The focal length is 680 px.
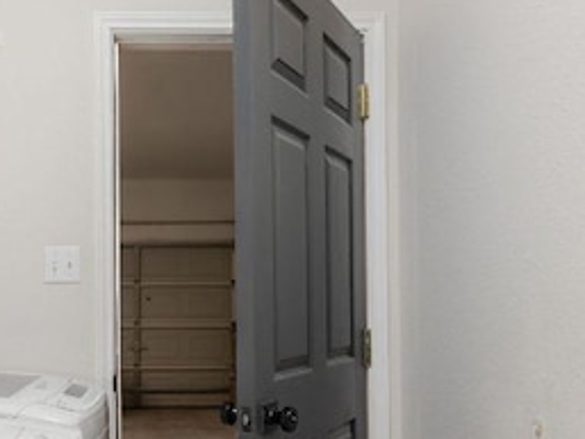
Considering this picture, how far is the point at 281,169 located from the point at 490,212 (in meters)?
0.50

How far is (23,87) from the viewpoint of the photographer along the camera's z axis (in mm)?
2107

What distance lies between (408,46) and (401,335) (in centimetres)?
90

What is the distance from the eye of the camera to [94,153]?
212cm

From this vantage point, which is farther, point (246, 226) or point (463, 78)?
point (463, 78)

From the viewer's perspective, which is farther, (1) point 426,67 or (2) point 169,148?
(2) point 169,148

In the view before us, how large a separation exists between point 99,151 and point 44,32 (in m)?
0.42

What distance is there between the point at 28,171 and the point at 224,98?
2.65 meters

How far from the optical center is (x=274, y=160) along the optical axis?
5.27 feet

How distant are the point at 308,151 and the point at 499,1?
1.76ft

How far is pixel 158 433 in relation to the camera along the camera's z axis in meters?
6.03

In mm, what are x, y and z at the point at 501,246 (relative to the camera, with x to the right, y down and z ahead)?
(459, 71, 1649)

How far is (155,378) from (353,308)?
563cm

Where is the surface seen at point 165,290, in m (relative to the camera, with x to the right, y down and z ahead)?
(-1.43, 0.79, 7.36)

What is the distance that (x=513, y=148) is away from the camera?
63.7 inches

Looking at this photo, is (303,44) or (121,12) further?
(121,12)

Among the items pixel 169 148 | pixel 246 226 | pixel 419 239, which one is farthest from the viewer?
pixel 169 148

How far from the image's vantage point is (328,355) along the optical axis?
1.89 metres

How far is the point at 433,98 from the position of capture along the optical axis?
2063 millimetres

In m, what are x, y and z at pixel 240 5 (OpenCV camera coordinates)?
(-0.12, -0.45, 1.52)

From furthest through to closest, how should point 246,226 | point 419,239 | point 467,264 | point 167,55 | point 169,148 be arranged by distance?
1. point 169,148
2. point 167,55
3. point 419,239
4. point 467,264
5. point 246,226

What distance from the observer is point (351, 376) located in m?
2.05

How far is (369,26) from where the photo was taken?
92.1 inches
